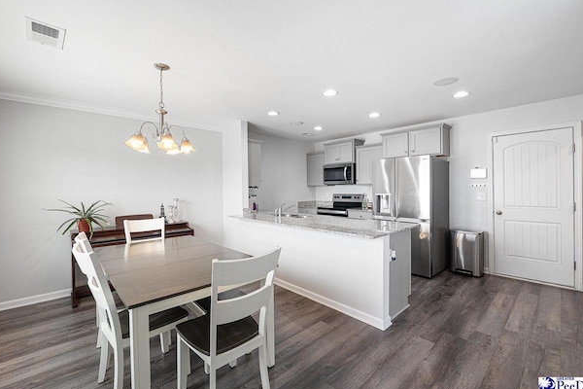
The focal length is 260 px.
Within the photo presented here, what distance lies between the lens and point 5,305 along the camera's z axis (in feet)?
9.47

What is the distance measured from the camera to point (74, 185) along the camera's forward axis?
327 centimetres

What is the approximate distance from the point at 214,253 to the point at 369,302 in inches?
61.4

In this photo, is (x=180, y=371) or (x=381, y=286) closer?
(x=180, y=371)

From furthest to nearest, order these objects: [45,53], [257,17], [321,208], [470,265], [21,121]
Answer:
[321,208] > [470,265] > [21,121] > [45,53] > [257,17]

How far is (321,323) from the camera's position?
8.30 feet

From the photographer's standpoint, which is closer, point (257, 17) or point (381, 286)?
point (257, 17)

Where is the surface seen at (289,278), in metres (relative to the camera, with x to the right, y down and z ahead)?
(-0.03, 1.09, 3.36)

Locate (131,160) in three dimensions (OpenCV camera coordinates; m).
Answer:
(-2.33, -0.49, 3.70)

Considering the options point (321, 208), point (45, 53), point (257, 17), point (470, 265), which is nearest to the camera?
point (257, 17)

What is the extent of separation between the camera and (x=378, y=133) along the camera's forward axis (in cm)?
509

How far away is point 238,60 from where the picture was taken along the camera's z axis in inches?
86.4

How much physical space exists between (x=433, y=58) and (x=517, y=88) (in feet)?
4.95

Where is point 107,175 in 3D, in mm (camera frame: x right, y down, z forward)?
(-2543, -264, 3506)

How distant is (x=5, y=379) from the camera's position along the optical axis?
181cm

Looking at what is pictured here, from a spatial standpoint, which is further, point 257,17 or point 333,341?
point 333,341

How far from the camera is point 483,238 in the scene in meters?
3.90

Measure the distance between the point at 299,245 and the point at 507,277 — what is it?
10.2 feet

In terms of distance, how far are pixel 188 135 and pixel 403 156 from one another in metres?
3.67

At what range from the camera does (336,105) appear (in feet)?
11.4

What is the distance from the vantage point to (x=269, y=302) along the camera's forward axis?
1.74 m

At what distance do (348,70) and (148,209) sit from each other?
3371 millimetres

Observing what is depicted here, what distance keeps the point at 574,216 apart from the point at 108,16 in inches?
205
